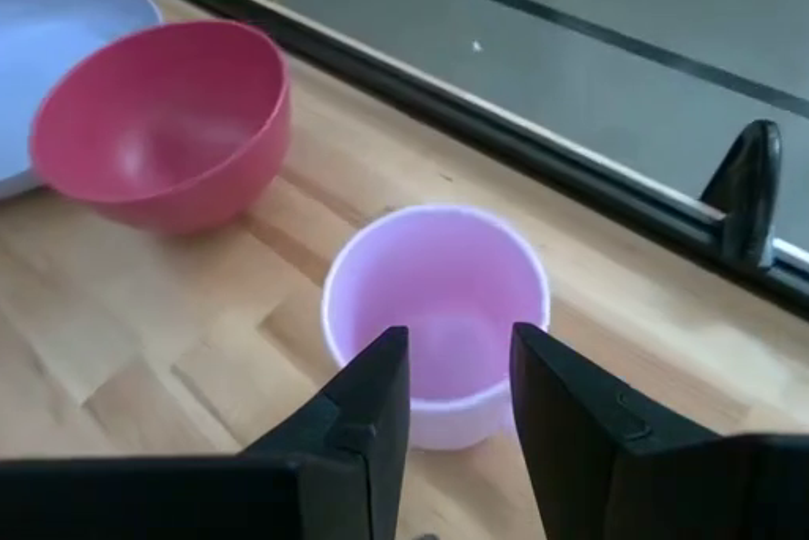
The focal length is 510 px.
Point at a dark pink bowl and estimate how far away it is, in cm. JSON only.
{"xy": [163, 130], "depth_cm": 35.0}
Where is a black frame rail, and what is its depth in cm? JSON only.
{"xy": [726, 242], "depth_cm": 27.2}
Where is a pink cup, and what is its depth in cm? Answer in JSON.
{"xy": [436, 272], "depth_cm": 24.1}
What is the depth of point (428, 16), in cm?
193.1
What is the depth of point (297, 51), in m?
0.417
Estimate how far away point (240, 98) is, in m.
0.343
